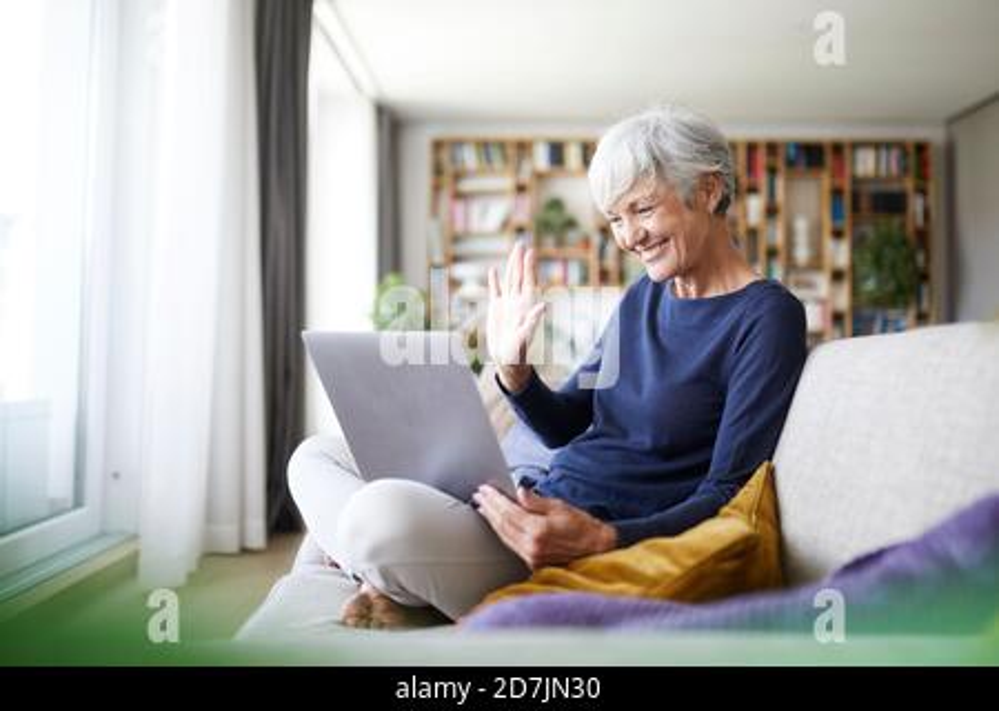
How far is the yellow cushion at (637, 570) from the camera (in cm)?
79.9
